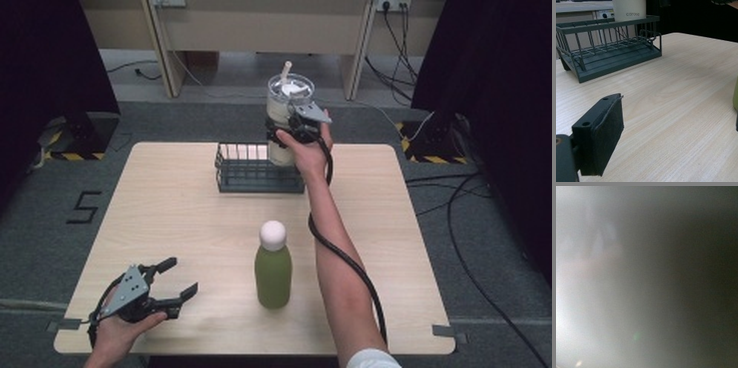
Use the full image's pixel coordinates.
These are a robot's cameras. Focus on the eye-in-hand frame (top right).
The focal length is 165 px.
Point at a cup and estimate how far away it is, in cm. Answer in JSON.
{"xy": [629, 9], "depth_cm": 36.2}
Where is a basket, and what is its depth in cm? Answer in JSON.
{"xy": [609, 53], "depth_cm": 40.0}
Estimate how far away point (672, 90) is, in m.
0.30
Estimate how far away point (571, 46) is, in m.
1.51
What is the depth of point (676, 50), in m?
0.52
